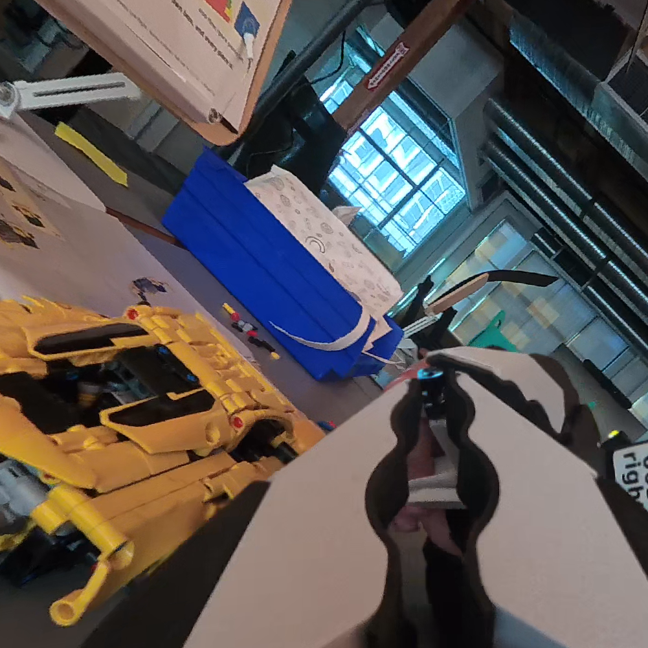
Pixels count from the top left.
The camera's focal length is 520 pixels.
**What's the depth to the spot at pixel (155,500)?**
0.180 meters

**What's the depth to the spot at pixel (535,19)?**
0.902 meters

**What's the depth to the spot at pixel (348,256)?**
0.785 meters

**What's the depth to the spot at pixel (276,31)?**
0.604 meters

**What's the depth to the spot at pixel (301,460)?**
0.100 meters

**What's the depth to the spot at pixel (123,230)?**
0.566 meters

